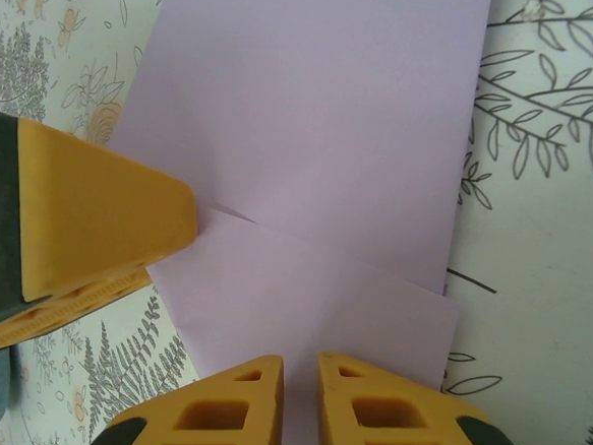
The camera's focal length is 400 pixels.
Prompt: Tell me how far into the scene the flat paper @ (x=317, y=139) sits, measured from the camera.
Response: 9.7 centimeters

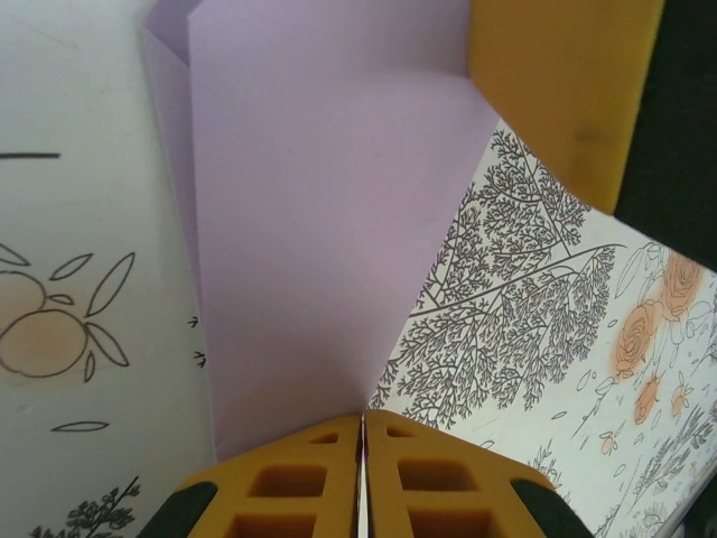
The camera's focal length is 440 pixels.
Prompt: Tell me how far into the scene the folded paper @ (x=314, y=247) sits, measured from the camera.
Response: 7.5 centimeters

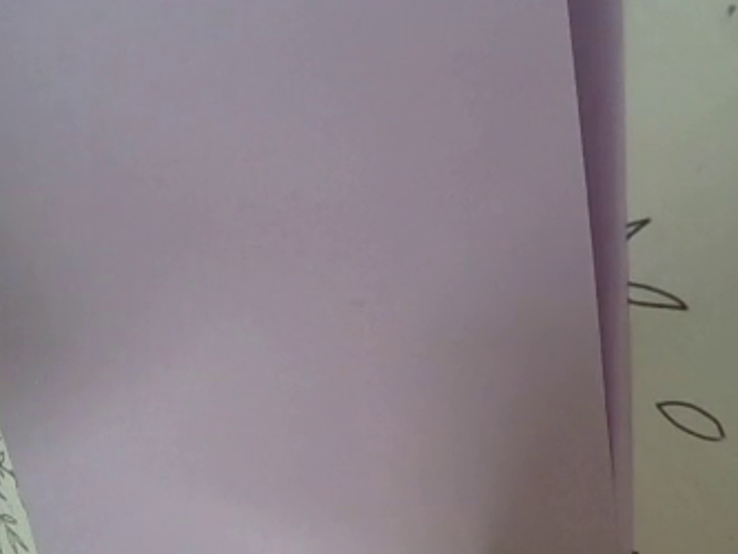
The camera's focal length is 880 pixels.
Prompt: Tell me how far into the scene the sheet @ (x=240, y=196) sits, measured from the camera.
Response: 9.8 centimeters

